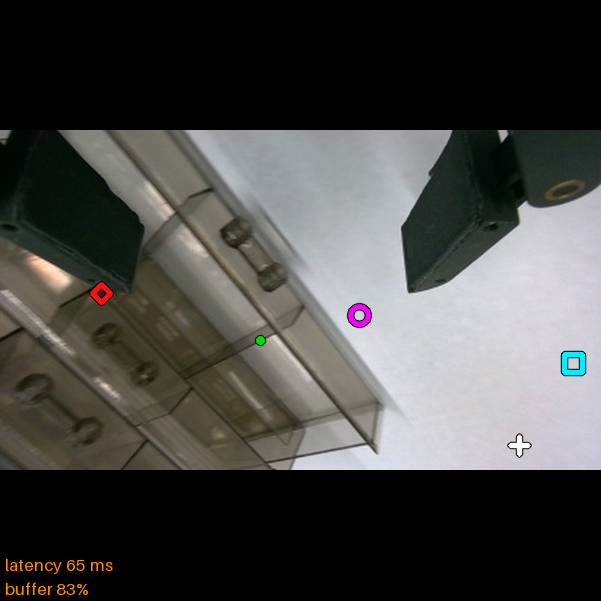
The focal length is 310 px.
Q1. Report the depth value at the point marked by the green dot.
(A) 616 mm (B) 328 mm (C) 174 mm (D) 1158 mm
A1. C

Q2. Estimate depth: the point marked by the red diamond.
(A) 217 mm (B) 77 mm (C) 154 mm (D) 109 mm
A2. C

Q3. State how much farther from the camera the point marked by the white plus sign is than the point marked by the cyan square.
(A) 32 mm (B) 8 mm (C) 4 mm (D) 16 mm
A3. A

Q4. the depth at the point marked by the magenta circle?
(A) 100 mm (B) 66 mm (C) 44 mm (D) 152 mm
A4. D

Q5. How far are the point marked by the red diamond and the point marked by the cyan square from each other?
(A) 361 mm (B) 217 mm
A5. B

